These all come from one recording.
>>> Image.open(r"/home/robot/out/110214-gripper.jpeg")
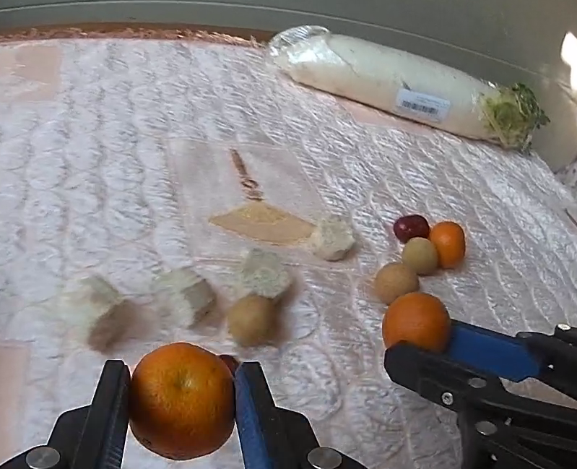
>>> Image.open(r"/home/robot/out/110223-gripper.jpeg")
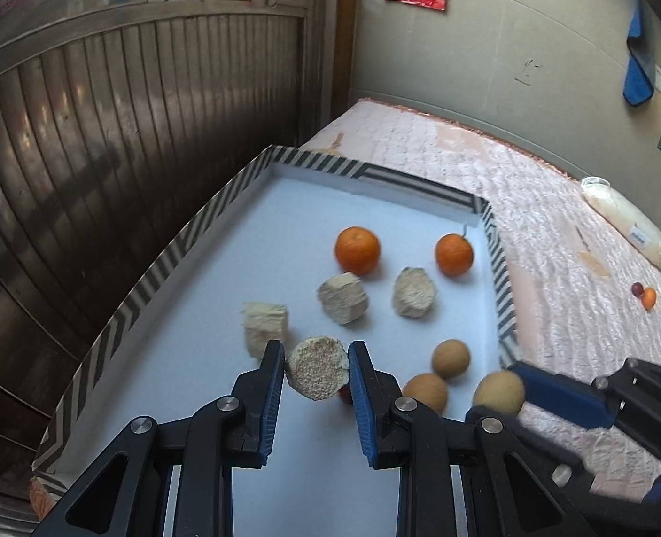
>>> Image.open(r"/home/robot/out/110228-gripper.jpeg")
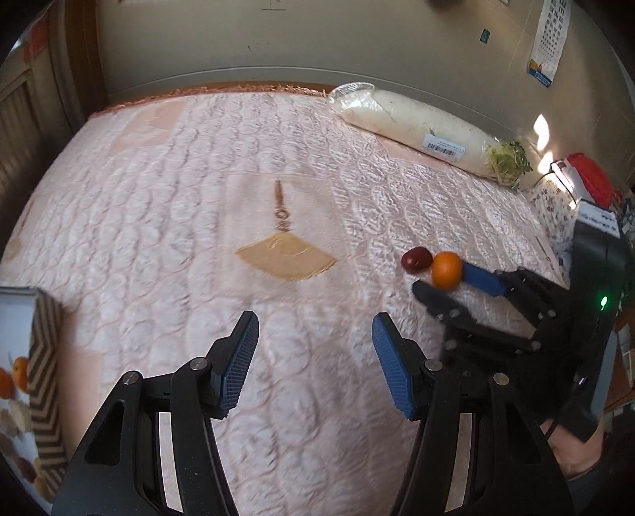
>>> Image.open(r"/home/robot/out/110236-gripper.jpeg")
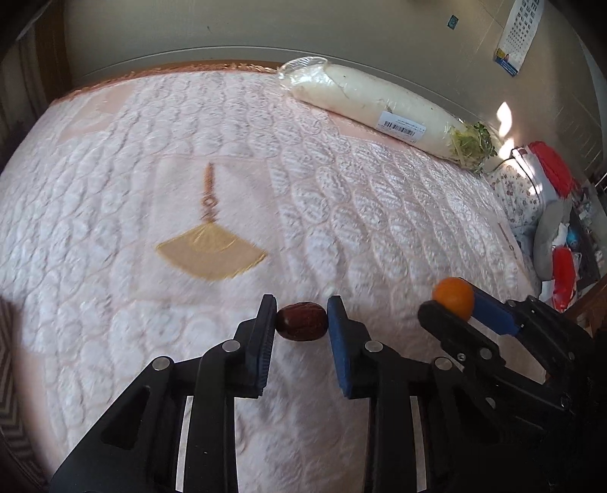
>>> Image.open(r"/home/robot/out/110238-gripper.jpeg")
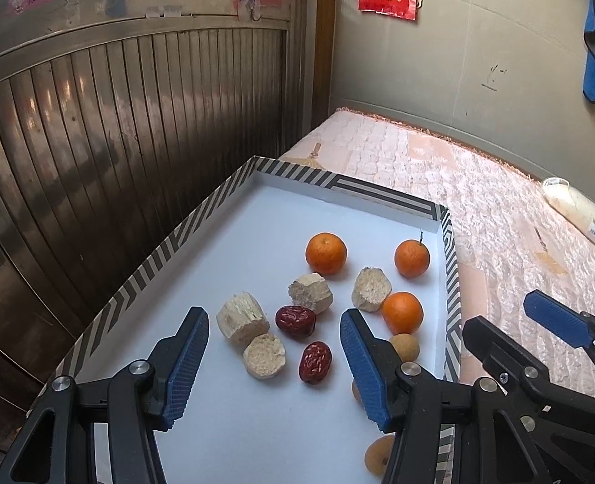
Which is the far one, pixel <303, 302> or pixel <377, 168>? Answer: Pixel <377, 168>, it's more distant.
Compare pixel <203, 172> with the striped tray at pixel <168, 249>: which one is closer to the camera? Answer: The striped tray at pixel <168, 249> is nearer.
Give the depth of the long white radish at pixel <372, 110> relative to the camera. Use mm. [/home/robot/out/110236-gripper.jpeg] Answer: Depth: 231 millimetres.
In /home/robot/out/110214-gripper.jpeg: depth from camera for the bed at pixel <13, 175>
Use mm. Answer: It's about 266 millimetres away.
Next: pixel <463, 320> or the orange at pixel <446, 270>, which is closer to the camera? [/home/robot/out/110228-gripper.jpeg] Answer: Pixel <463, 320>, by the look of it.
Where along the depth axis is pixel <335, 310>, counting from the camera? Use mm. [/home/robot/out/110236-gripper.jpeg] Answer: Its depth is about 105 millimetres.
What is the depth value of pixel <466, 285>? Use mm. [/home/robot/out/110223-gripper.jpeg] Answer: Roughly 212 millimetres from the viewpoint.
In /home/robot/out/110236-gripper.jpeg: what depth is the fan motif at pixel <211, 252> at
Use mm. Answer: The depth is 149 millimetres.
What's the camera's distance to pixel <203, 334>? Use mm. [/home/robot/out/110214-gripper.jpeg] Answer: Pixel <203, 334> sits about 220 millimetres away.
